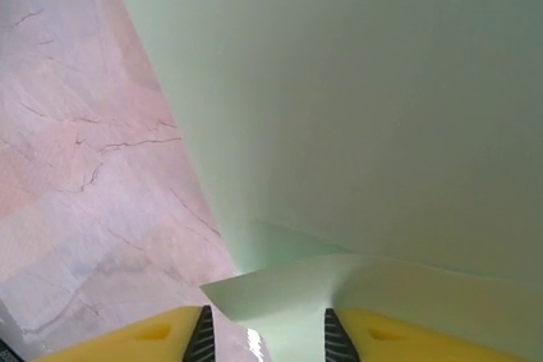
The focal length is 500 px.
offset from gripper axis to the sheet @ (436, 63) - 1.8 centimetres to the right, then 5.5 centimetres up
